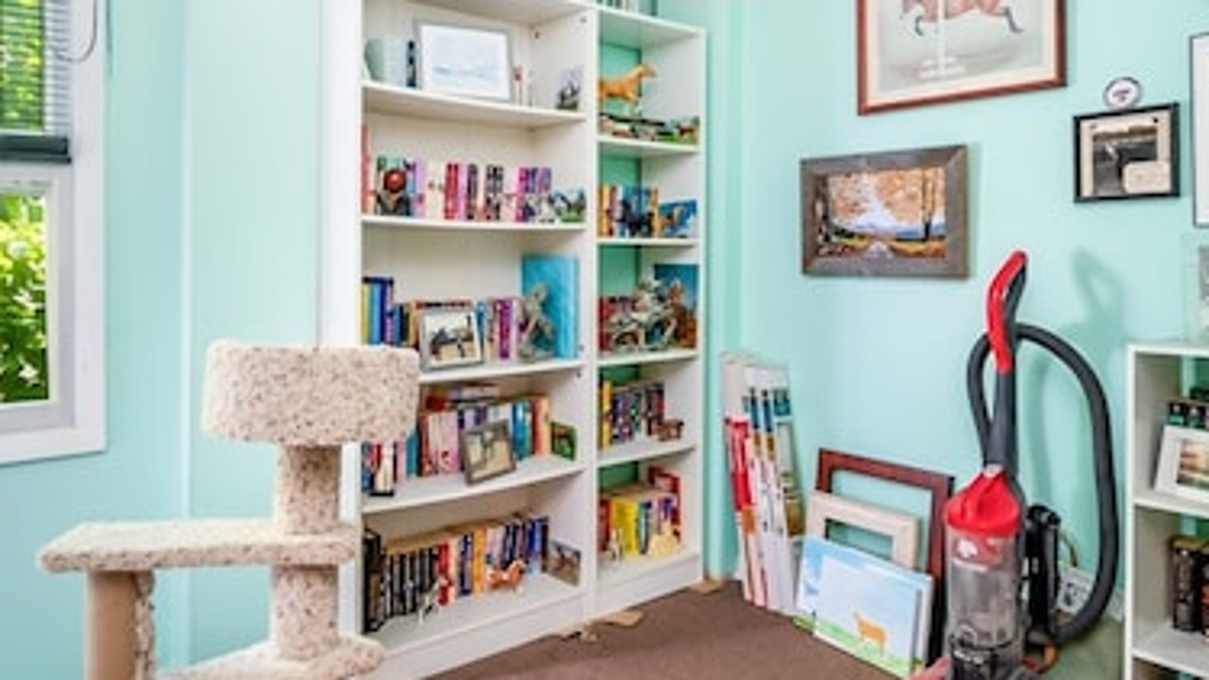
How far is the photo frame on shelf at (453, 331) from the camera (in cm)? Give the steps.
Endpoints: (449, 303), (449, 368)
True size ≈ 19.4 cm
Size in the image = 368 − 303 = 65 px
Focal length ≈ 840 px
Distance = focal length × true size ÷ size in the image = 840 × 19.4 ÷ 65 = 250.7 cm
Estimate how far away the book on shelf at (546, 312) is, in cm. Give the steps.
Endpoints: (549, 253), (550, 358)
True size ≈ 34.3 cm
Size in the image = √((550 − 549)² + (358 − 253)²) = 105 px
Distance = focal length × true size ÷ size in the image = 840 × 34.3 ÷ 105 = 274.4 cm
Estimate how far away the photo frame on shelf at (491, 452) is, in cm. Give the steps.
Endpoints: (487, 422), (487, 481)
True size ≈ 17.8 cm
Size in the image = 481 − 422 = 59 px
Distance = focal length × true size ÷ size in the image = 840 × 17.8 ÷ 59 = 253.4 cm
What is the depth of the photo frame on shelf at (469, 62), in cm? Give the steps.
Endpoints: (416, 62), (511, 62)
True size ≈ 28.3 cm
Size in the image = 511 − 416 = 95 px
Distance = focal length × true size ÷ size in the image = 840 × 28.3 ÷ 95 = 250.2 cm
